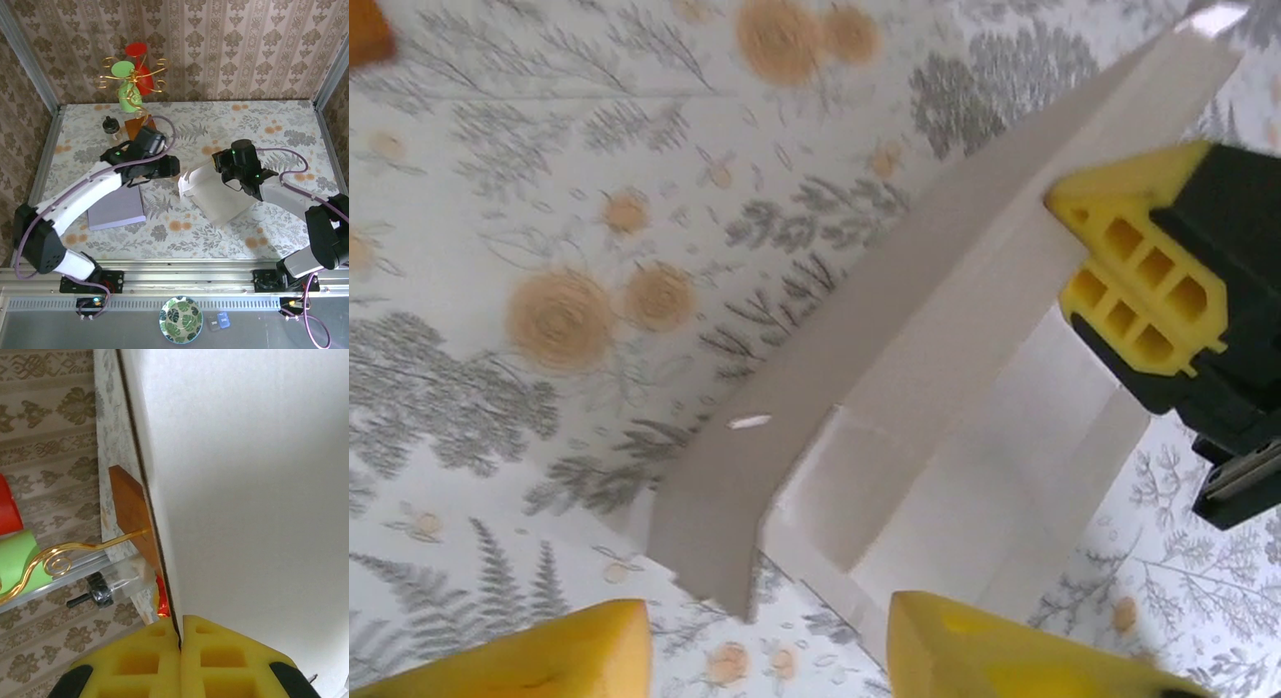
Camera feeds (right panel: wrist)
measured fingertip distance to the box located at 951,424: 8.2 centimetres
